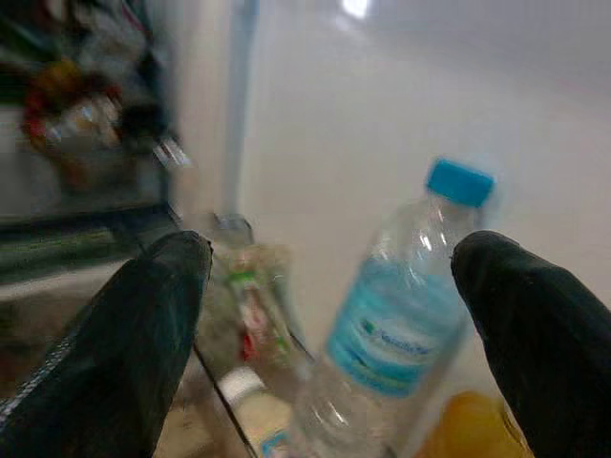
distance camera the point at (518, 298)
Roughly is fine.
The point at (518, 298) sits about 7 centimeters away.
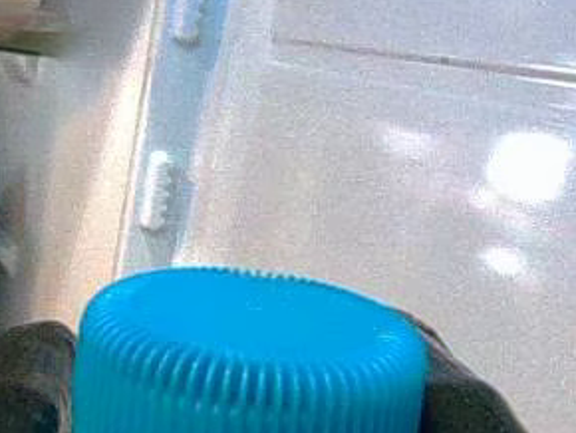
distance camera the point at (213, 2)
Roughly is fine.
The point at (213, 2) sits about 33 centimeters away.
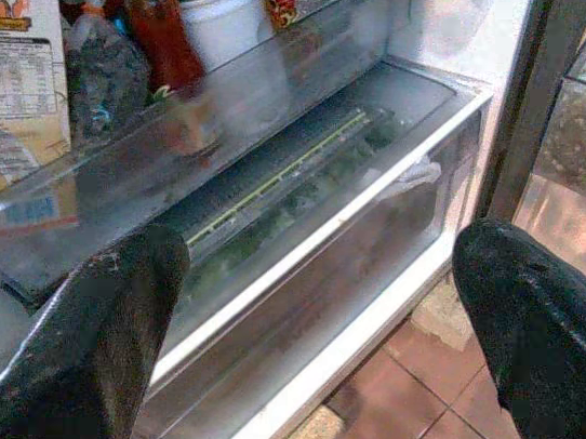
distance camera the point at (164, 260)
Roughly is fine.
The point at (164, 260) sits about 9 centimeters away.
